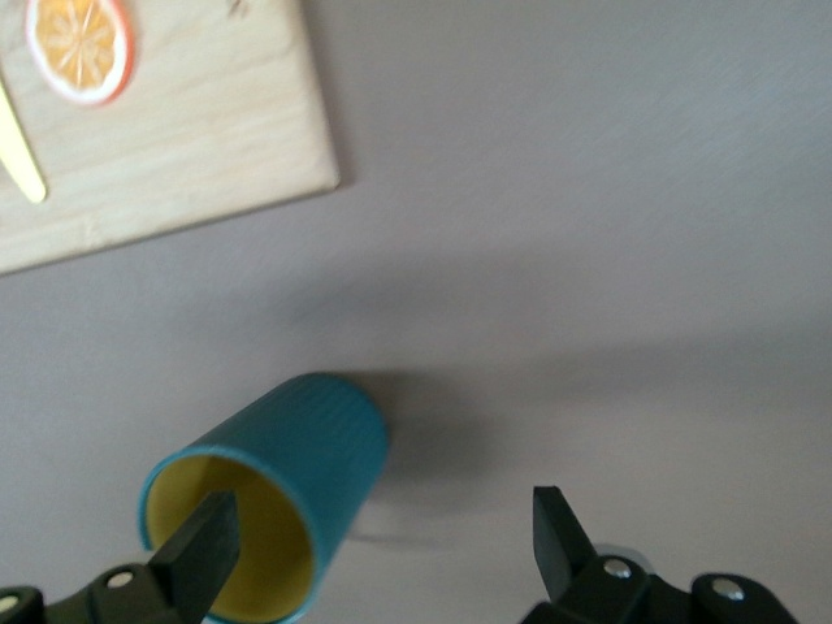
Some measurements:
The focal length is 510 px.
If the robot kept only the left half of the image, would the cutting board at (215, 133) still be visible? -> Yes.
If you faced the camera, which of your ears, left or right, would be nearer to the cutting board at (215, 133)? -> Right.
